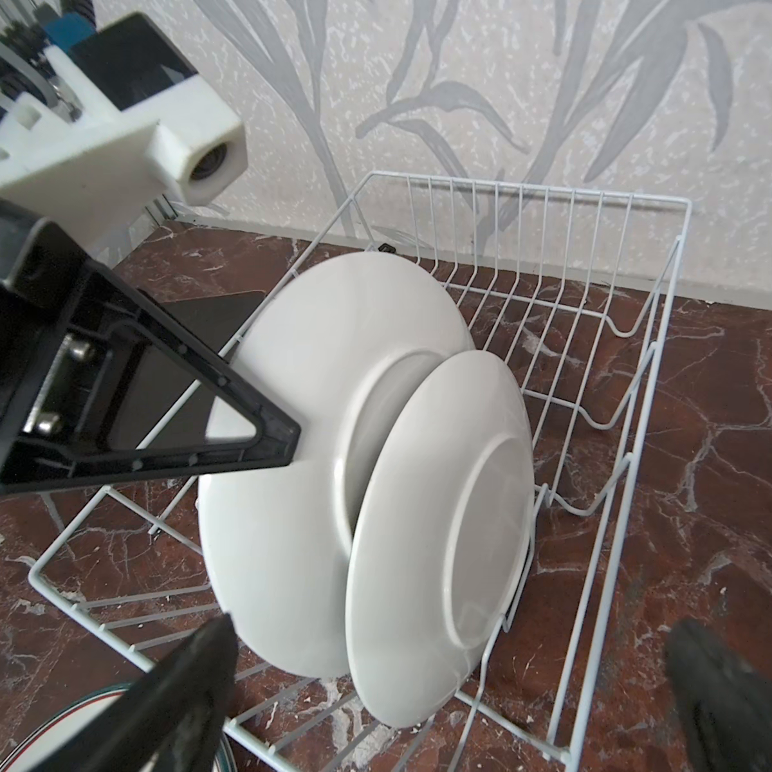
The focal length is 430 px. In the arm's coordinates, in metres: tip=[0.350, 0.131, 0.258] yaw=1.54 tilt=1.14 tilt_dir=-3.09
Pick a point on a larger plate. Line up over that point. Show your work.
Larger plate: at (284, 509)
Where the gripper would land: (503, 715)
Error right in the picture ~ -0.068 m
Error up in the picture ~ 0.051 m
Picture right, in the arm's axes = (cos(yaw), sin(yaw)) = (cos(1.54), sin(1.54)) = (0.031, 1.000)
Picture up, in the arm's axes = (-sin(yaw), cos(yaw)) = (-1.000, 0.031)
Move = error right * picture right + error up * picture up = -0.068 * (0.031, 1.000) + 0.051 * (-1.000, 0.031) = (-0.053, -0.066) m
New position = tip + move = (0.350, 0.131) + (-0.053, -0.066) = (0.297, 0.065) m
Distance to move = sqrt((-0.053)**2 + (-0.066)**2) = 0.085 m
Lined up to begin with (within 0.02 m)? 0.085 >= 0.02, so no
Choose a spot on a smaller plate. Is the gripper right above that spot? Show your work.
Smaller plate: at (445, 534)
Where the gripper would land: (503, 715)
Error right in the picture ~ -0.012 m
Error up in the picture ~ 0.052 m
Picture right, in the arm's axes = (cos(yaw), sin(yaw)) = (cos(1.54), sin(1.54)) = (0.031, 1.000)
Picture up, in the arm's axes = (-sin(yaw), cos(yaw)) = (-1.000, 0.031)
Move = error right * picture right + error up * picture up = -0.012 * (0.031, 1.000) + 0.052 * (-1.000, 0.031) = (-0.052, -0.010) m
New position = tip + move = (0.350, 0.131) + (-0.052, -0.010) = (0.298, 0.121) m
Distance to move = sqrt((-0.052)**2 + (-0.010)**2) = 0.053 m
Lined up (within 0.02 m)? 0.053 >= 0.02, so no
